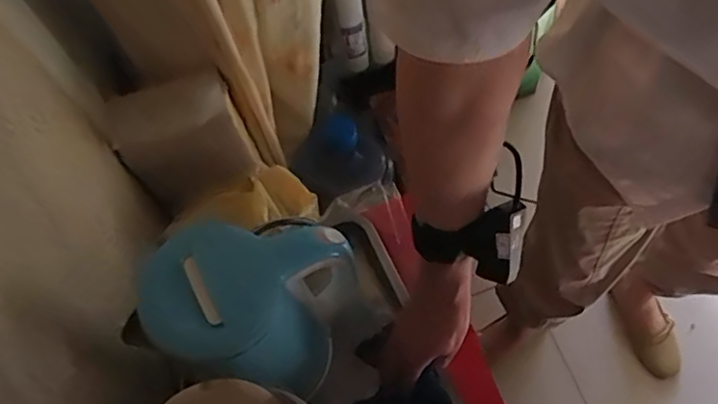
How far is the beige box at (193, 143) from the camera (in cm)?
91.5
